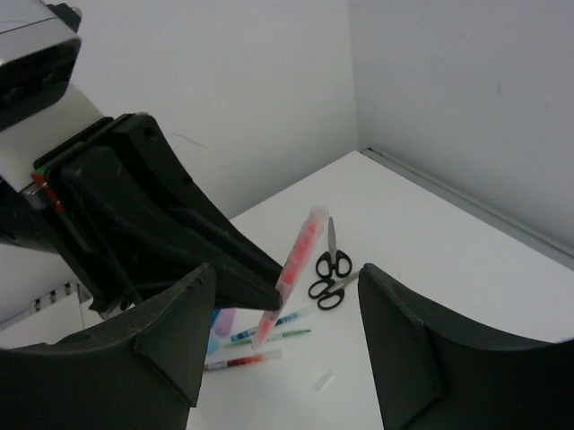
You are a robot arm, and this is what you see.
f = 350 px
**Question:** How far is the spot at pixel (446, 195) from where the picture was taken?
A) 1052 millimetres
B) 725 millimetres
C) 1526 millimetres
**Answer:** B) 725 millimetres

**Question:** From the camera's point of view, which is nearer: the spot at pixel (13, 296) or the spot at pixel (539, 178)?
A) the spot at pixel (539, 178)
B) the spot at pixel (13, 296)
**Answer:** A) the spot at pixel (539, 178)

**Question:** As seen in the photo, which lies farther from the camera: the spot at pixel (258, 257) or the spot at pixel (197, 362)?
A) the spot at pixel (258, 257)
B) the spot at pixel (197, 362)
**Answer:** A) the spot at pixel (258, 257)

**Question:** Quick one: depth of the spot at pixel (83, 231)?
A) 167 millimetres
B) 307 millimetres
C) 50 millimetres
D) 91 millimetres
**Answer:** A) 167 millimetres

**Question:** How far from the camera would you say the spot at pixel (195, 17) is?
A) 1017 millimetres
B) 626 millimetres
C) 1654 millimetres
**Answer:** B) 626 millimetres

